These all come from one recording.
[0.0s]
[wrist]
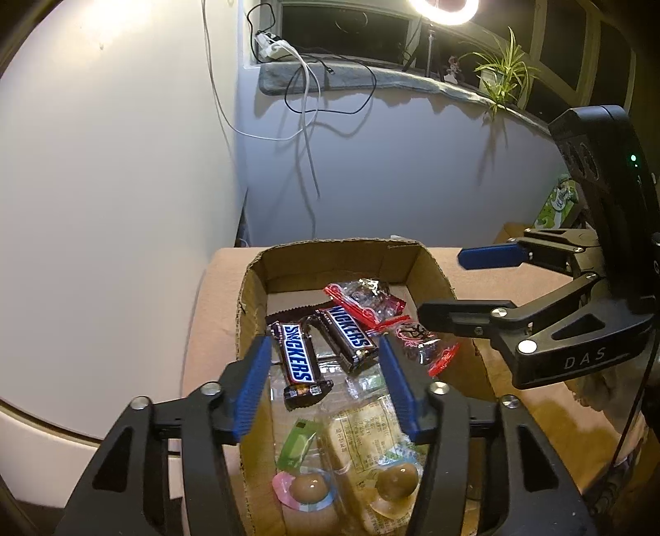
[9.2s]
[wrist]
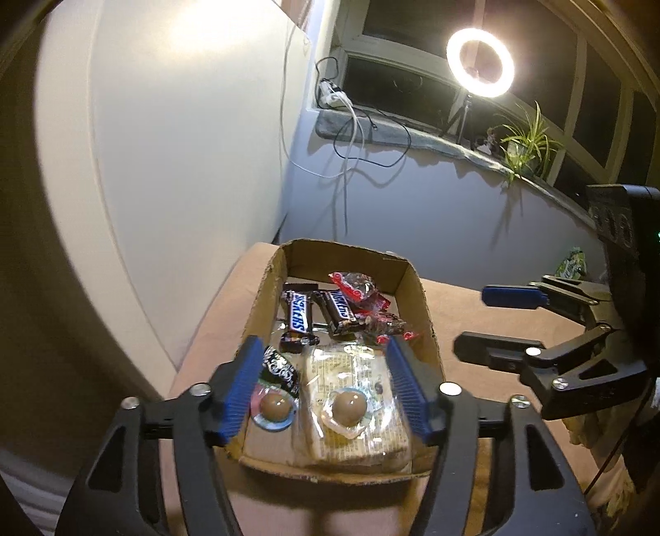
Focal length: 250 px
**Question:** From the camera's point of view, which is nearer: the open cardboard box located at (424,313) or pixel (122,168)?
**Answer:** Pixel (122,168)

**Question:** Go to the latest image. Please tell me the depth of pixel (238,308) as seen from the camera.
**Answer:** 28.8 centimeters

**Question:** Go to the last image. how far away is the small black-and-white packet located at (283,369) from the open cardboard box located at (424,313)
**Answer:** 15.2 centimeters

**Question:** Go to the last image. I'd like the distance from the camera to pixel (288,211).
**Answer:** 76.4 centimeters

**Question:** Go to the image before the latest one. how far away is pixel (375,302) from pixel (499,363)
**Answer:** 16.3 centimeters

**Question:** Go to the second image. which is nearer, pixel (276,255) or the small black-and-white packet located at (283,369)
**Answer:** The small black-and-white packet located at (283,369)

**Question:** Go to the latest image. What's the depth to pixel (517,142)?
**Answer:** 55.4 centimeters

